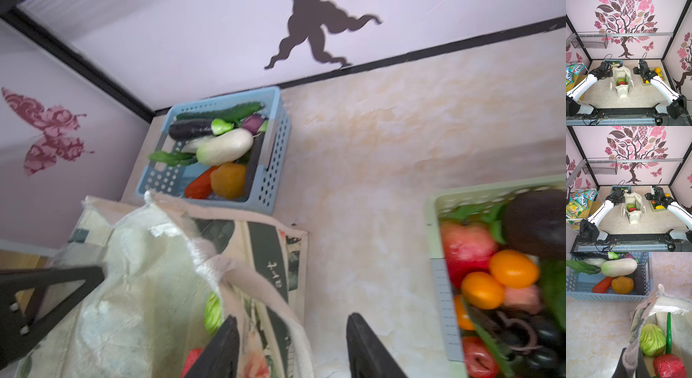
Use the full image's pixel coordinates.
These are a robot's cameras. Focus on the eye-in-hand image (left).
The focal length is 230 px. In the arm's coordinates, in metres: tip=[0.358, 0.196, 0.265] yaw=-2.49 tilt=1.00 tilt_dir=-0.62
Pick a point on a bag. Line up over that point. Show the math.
Bag: pixel (133, 285)
Going straight down, the gripper lands at: (370, 321)
Error right in the image ≈ -0.236 m
Error up in the image ≈ 0.035 m
Image right, in the arm's axes = (cos(yaw), sin(yaw)) = (cos(-2.49), sin(-2.49)) = (-0.795, -0.606)
Image up, in the arm's axes = (-sin(yaw), cos(yaw)) = (0.606, -0.795)
Move = error right · image right + error up · image up = -0.236 · (-0.795, -0.606) + 0.035 · (0.606, -0.795) = (0.209, 0.115) m
Goal = tip + move = (0.358, 0.196) + (0.209, 0.115) = (0.567, 0.311) m
Length of the move = √(0.209² + 0.115²) = 0.239 m
Lined up before moving (within 0.02 m)? 0.239 ≥ 0.02, so no
